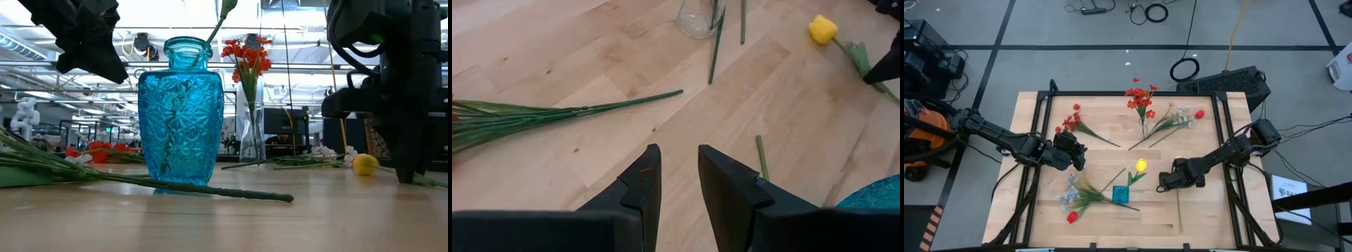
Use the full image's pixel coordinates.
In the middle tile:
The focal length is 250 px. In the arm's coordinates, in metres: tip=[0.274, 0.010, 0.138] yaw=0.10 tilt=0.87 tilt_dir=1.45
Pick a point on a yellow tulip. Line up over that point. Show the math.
Yellow tulip: at (823, 29)
Going straight down, the gripper lands at: (626, 208)
Offset right in the picture ≈ 0.297 m
Offset up in the picture ≈ 0.272 m
Picture right, in the arm's axes = (cos(yaw), sin(yaw)) = (cos(0.10), sin(0.10)) = (0.995, 0.100)
Picture up, in the arm's axes = (-sin(yaw), cos(yaw)) = (-0.100, 0.995)
Move = offset right × picture right + offset up × picture up = 0.297 × (0.995, 0.100) + 0.272 × (-0.100, 0.995) = (0.268, 0.300) m
Goal = tip + move = (0.274, 0.010) + (0.268, 0.300) = (0.542, 0.310) m
Distance to move = √(0.268² + 0.300²) = 0.402 m
Lined up before the move (within 0.02 m)? 0.402 ≥ 0.02, so no
